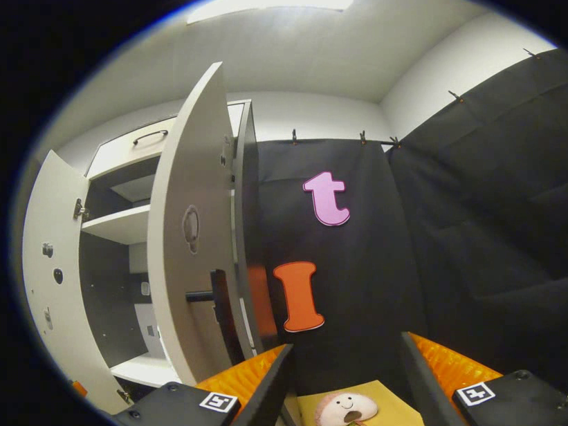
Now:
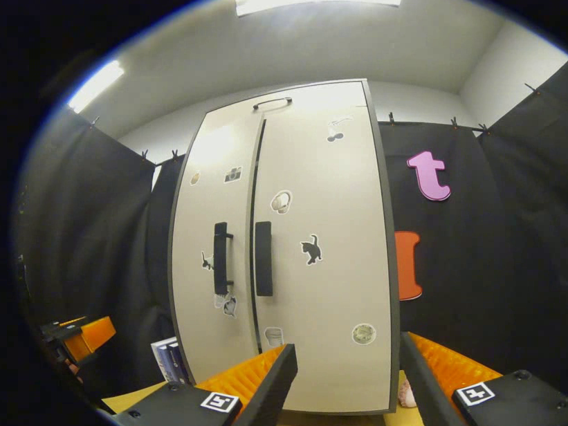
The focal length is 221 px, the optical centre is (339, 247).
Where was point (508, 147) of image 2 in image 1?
[418, 162]
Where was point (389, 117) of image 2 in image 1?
[291, 135]
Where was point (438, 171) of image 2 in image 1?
[337, 193]
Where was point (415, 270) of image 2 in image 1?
[314, 300]
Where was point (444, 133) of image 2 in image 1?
[349, 149]
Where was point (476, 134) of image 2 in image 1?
[385, 149]
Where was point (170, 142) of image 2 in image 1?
[90, 160]
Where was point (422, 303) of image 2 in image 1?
[324, 332]
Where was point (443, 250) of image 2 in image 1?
[342, 278]
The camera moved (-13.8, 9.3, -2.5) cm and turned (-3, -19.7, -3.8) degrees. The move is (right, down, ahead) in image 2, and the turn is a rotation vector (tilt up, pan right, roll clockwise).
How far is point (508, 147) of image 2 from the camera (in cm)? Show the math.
Same point in image 1: (418, 162)
Lens distortion: too large to triangulate
Depth ≈ 76.9 cm
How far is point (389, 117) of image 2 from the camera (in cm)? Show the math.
Same point in image 1: (291, 135)
Lens distortion: too large to triangulate
Depth ≈ 105.3 cm
